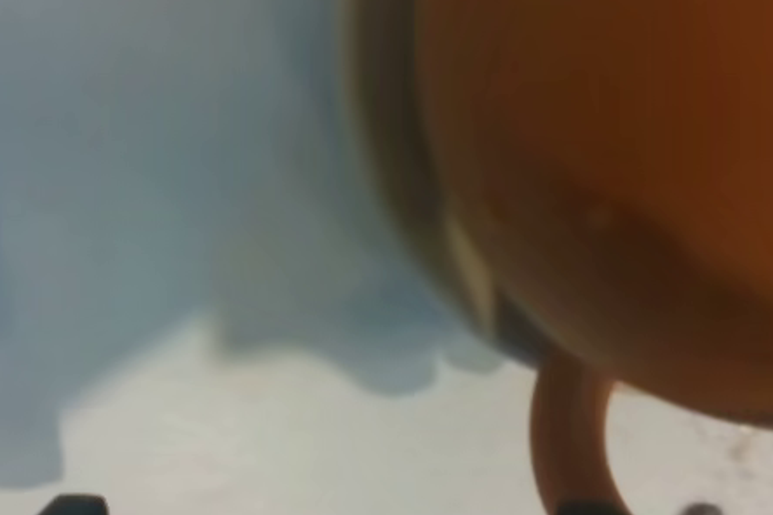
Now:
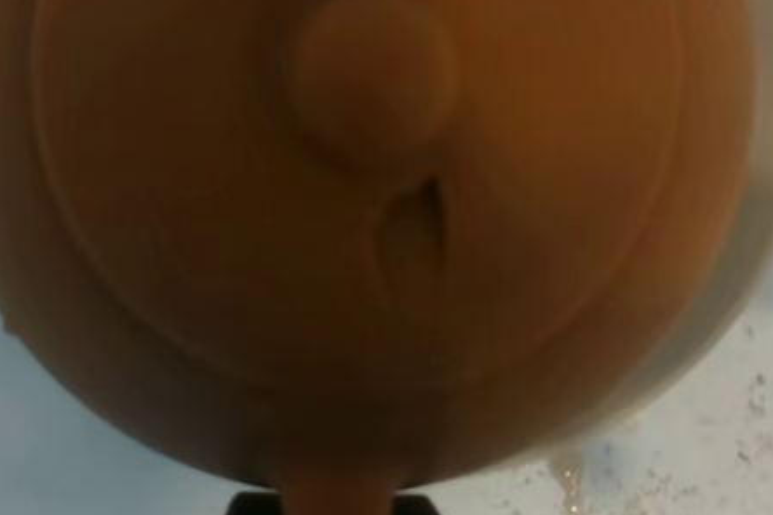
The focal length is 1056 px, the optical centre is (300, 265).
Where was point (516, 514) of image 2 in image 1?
[703, 433]
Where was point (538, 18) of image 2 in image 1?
out of view
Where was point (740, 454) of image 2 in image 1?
out of view
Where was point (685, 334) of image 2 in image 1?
out of view
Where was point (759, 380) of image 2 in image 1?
out of view
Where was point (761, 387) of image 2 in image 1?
out of view
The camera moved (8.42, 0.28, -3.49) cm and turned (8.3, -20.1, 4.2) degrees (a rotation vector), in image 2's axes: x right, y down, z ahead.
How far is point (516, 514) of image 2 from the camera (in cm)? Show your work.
Same point in image 1: (703, 433)
Lens distortion: small
Corrected for the turn = (703, 433) rotated by (-8.3, 20.1, -4.2) degrees = (1269, 604)
Disparity in x = 1269 - 516 = 753 px
Pixels from centre = 1269 - 300 = 969 px
Depth = (focal length · move right - pixels from centre · move ahead) / disparity = (1056 · 8.42 - 969 · (-3.49)) / 753 = (8891.52 - (-3381.81)) / 753 = 12273.33 / 753 = 16.3 cm
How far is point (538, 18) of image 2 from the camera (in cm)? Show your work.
Same point in image 1: out of view, so can't triangulate
Depth by eye ≈ 9.3 cm
